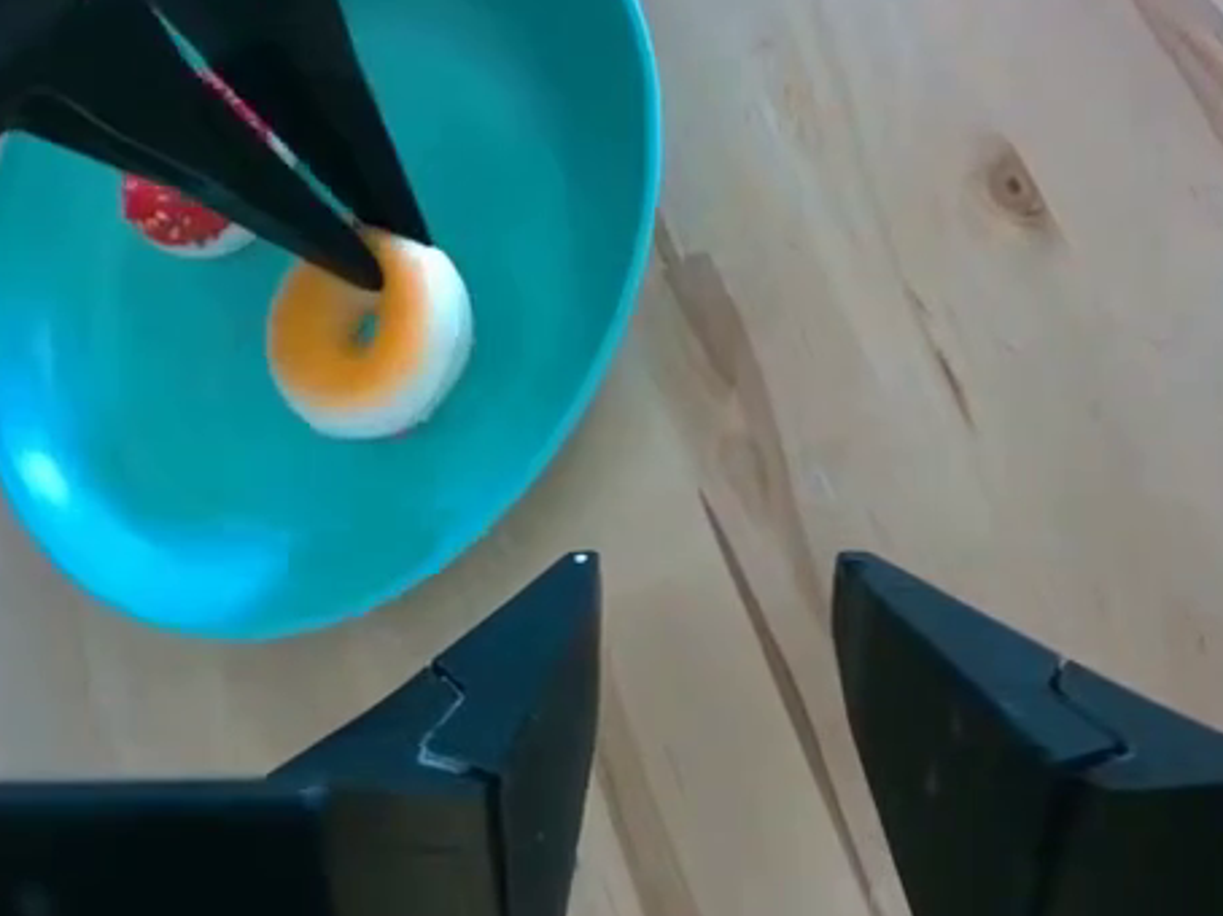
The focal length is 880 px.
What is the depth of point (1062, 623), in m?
0.160
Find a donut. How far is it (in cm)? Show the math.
Pixel: (365, 346)
Endpoints: (276, 384), (464, 291)
Size in the image = sqrt((464 - 276)**2 + (384 - 291)**2) = 210 px
Physical size ~ 4.4 cm
Distance = focal length * physical size / size in the image = 880 * 4.4 / 210 = 18.4 cm
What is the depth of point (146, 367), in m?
0.234
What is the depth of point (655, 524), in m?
0.189
